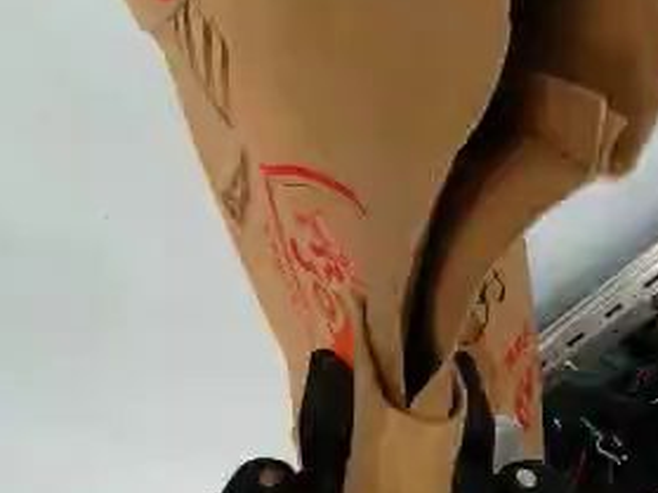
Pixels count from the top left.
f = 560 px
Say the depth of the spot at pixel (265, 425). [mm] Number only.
764

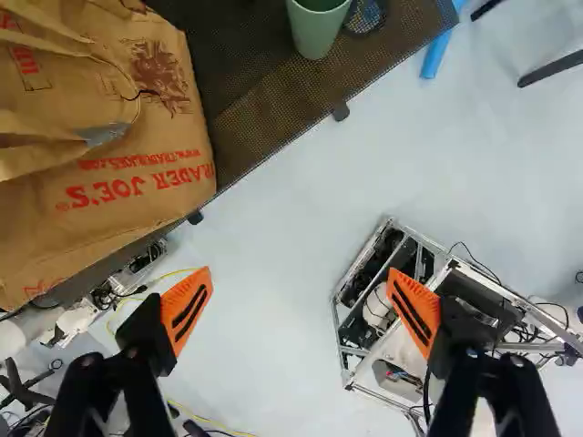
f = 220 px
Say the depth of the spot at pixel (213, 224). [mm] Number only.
1149

